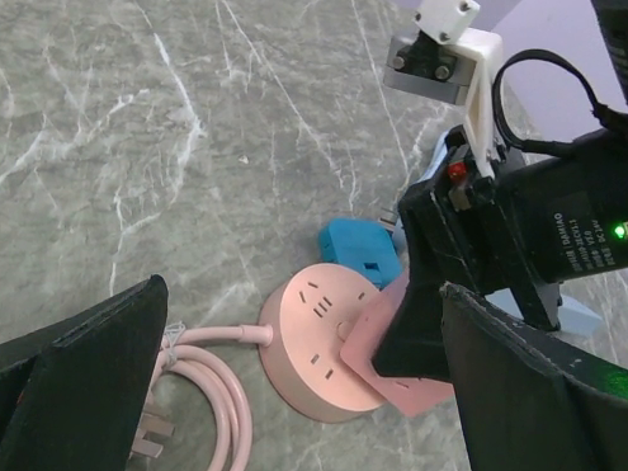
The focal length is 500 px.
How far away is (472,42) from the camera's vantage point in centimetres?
19.8

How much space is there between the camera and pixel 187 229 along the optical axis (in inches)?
12.96

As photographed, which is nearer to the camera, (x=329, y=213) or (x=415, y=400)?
(x=415, y=400)

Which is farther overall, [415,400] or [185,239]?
[185,239]

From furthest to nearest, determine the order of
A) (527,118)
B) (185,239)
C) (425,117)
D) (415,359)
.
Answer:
(527,118)
(425,117)
(185,239)
(415,359)

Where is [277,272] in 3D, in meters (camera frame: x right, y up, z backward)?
(-0.026, -0.026, -0.354)

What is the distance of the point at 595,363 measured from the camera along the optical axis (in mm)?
87

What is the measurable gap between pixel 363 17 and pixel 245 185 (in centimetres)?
38.0

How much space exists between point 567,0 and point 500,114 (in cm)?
73.4

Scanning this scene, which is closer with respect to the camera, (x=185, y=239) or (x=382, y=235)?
(x=185, y=239)

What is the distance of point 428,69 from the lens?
0.209 metres

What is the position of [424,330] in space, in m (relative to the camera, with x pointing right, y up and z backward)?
(0.054, -0.047, -0.243)

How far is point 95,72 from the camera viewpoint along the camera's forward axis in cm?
35.0

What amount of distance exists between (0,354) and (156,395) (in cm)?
19.1

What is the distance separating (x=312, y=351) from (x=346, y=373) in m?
0.027

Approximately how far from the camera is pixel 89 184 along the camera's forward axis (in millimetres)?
305

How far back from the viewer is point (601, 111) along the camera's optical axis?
199 mm

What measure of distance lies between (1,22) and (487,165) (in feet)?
1.061

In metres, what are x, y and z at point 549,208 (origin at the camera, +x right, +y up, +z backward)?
(0.100, 0.011, -0.207)

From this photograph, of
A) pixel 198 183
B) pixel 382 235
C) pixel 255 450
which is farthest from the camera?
pixel 382 235

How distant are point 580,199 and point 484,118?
51 millimetres

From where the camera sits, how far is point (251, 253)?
0.350 m

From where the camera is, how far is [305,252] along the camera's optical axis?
1.243 feet
